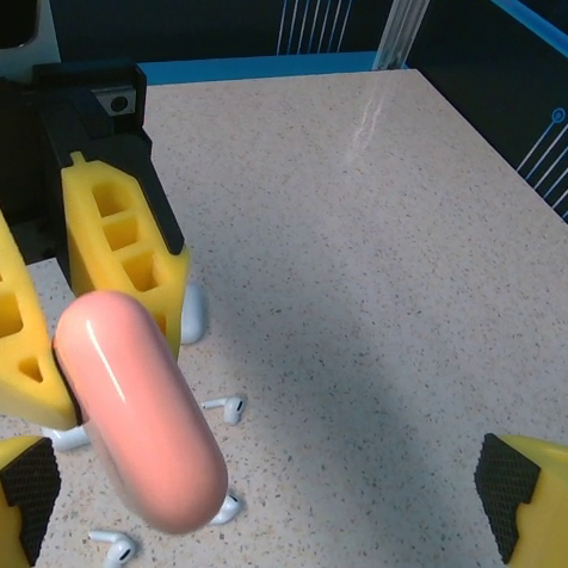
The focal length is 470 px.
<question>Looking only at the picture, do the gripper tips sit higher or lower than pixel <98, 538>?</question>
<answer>The gripper tips are higher in the picture.</answer>
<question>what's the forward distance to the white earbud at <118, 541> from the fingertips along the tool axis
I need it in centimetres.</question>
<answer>The white earbud at <118, 541>: 12.8cm.</answer>
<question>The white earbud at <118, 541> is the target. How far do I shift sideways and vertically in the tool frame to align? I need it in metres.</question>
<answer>You'd move 0.094m to the left and 0.210m down.</answer>
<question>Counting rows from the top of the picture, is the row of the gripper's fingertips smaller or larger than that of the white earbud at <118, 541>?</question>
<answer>The row number is smaller for the gripper's fingertips.</answer>
